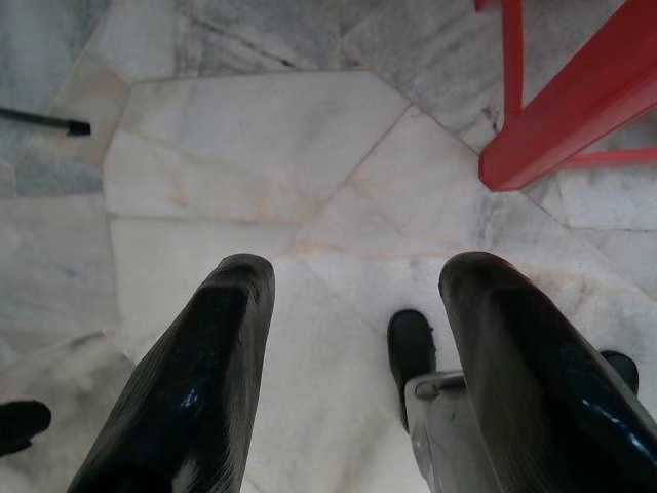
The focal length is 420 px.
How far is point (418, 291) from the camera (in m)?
0.662
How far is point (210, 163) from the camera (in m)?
0.711
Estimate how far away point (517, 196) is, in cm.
65.3
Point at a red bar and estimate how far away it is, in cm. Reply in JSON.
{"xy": [606, 86], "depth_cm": 37.1}
